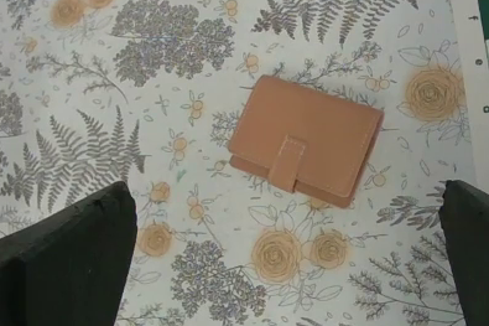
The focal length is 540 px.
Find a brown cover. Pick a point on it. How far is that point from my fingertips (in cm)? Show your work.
Where the fingertips would meet: pixel (288, 194), depth ≈ 14.9 cm
Brown cover: pixel (306, 132), depth ≈ 40.8 cm
Ahead = object depth − fingertip depth = 40.8 − 14.9 = 25.9 cm
Right of the fingertips ≈ 1.2 cm
Down from the fingertips ≈ -1.6 cm
Distance = √(ahead² + right² + down²) = √(25.9² + 1.2² + (-1.6)²) = 26.0 cm
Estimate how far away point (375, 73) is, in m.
0.425
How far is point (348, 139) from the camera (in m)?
0.398
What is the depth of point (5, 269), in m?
0.086
